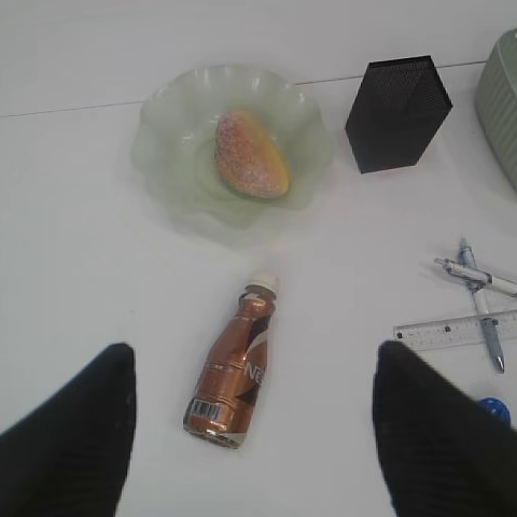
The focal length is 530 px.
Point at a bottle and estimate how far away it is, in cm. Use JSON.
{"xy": [219, 411], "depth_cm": 45.4}
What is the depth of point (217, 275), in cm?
57.2
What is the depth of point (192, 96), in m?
0.623
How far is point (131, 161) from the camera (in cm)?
62.8
